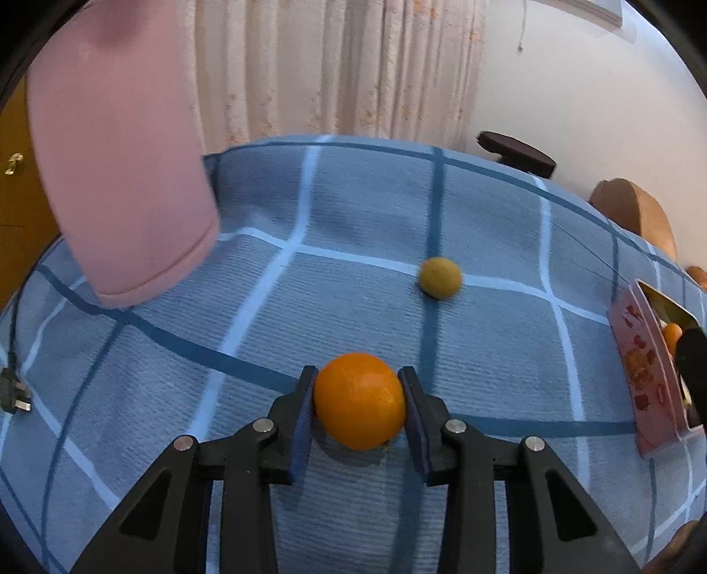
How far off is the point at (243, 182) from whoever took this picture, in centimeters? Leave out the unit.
21.4

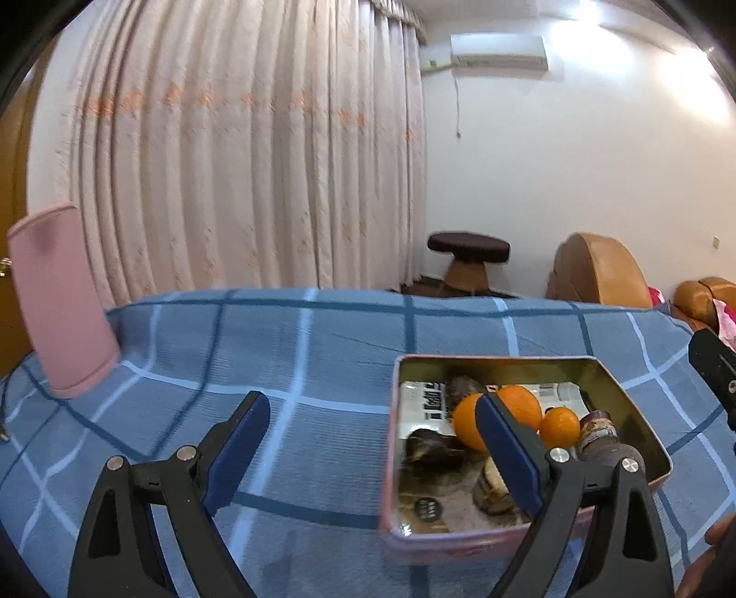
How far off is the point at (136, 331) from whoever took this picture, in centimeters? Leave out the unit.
28.7

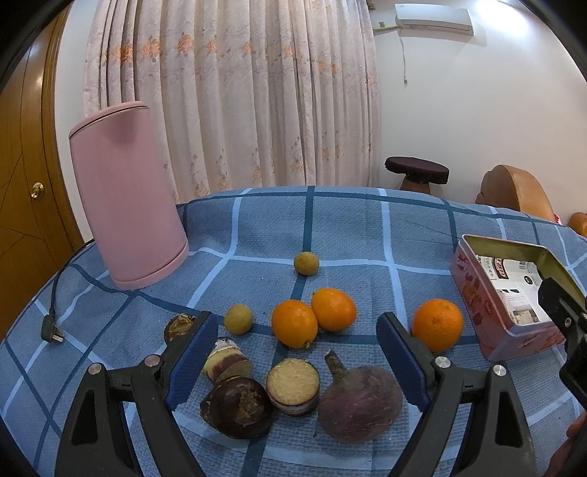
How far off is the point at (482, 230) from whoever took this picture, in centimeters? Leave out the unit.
24.8

